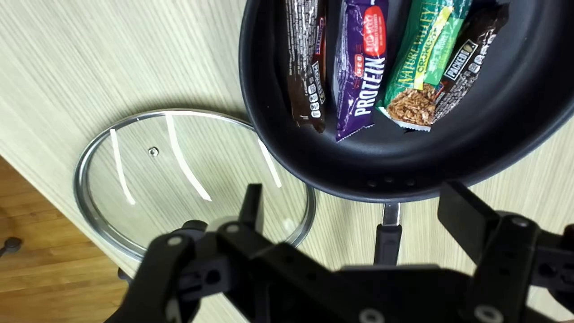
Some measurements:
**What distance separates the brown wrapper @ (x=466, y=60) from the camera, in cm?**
approximately 27.3cm

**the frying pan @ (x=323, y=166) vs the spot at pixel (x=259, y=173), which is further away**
the spot at pixel (x=259, y=173)

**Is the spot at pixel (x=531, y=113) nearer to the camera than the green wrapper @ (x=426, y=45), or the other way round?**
the green wrapper @ (x=426, y=45)

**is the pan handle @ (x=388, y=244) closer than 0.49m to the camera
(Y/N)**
Y

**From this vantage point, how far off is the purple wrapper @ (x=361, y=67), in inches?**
approximately 10.6in

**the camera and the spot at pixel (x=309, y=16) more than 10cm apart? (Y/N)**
Y

